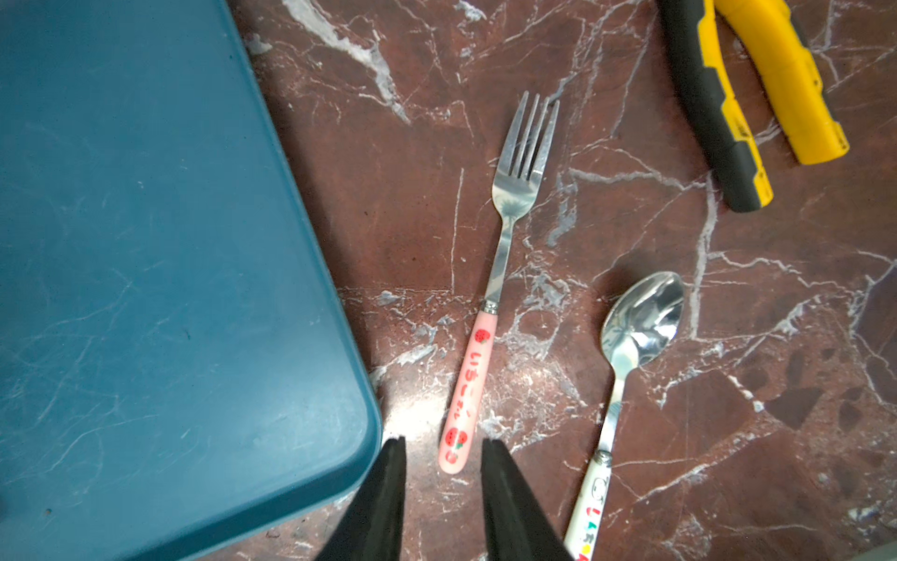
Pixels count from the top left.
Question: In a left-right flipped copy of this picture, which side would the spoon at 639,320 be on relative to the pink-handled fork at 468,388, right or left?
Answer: left

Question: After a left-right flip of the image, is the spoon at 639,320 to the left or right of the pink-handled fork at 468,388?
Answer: left

